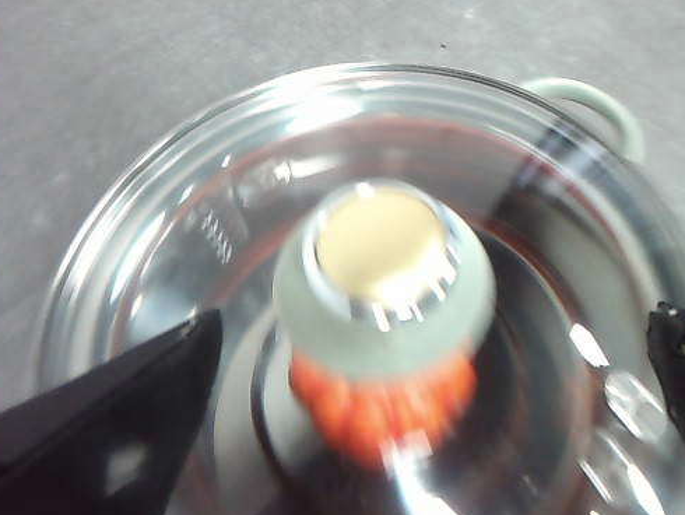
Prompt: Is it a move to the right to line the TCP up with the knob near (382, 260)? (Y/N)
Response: N

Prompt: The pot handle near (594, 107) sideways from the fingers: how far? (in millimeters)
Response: 75 millimeters to the right

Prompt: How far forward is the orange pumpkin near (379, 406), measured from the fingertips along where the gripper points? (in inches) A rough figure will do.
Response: Around 4 inches

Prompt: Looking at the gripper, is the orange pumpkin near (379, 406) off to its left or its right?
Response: Left

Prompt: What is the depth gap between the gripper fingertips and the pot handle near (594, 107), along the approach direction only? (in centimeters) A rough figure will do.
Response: Around 19 centimeters

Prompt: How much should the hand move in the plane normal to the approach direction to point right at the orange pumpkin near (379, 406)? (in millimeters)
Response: 23 millimeters to the left; 95 millimeters down

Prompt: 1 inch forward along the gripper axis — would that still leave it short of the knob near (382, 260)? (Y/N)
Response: Y

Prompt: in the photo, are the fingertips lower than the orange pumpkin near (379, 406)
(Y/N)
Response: N

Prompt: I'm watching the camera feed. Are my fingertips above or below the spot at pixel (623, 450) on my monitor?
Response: Above

